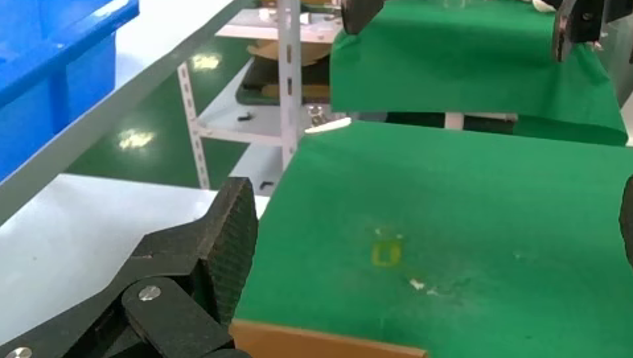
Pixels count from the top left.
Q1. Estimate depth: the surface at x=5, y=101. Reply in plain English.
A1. The z-distance from the camera to the surface at x=5, y=101 is 11.9 inches.

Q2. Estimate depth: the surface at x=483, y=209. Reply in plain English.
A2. The z-distance from the camera to the surface at x=483, y=209 is 28.4 inches.

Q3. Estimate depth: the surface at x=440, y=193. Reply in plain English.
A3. The z-distance from the camera to the surface at x=440, y=193 is 29.7 inches.

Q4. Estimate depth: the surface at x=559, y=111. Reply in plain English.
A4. The z-distance from the camera to the surface at x=559, y=111 is 52.0 inches.

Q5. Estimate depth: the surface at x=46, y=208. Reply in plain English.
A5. The z-distance from the camera to the surface at x=46, y=208 is 37.9 inches.

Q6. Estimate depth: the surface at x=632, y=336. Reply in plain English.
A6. The z-distance from the camera to the surface at x=632, y=336 is 21.5 inches.

